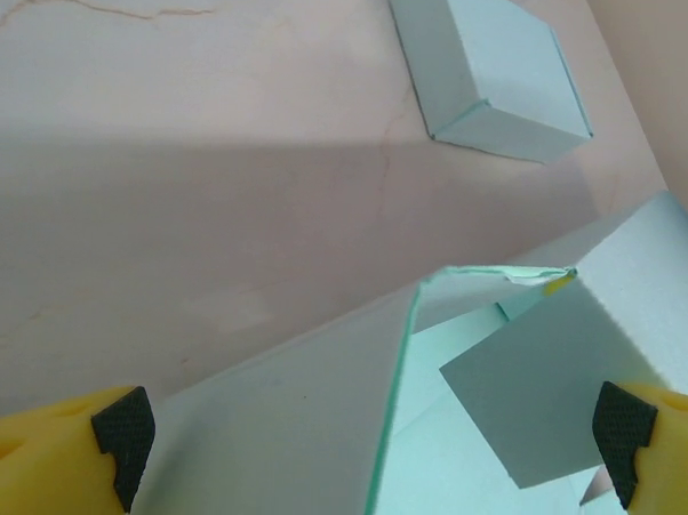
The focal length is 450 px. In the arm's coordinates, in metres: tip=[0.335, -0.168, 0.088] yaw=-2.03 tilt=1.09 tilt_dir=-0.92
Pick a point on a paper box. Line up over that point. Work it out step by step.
Paper box: at (496, 91)
Going straight down, the gripper lands at: (227, 428)
Offset right in the image ≈ 0.115 m
Offset up in the image ≈ 0.180 m
Image right, in the arm's axes = (cos(yaw), sin(yaw)) = (cos(-2.03), sin(-2.03)) = (-0.443, -0.896)
Image up, in the arm's axes = (-sin(yaw), cos(yaw)) = (0.896, -0.443)
Move = offset right * image right + offset up * image up = 0.115 * (-0.443, -0.896) + 0.180 * (0.896, -0.443) = (0.110, -0.183) m
Goal = tip + move = (0.335, -0.168) + (0.110, -0.183) = (0.445, -0.351) m
Length of the move = sqrt(0.110^2 + (-0.183)^2) = 0.214 m
Lined up before the move (within 0.02 m)? 0.214 >= 0.02, so no
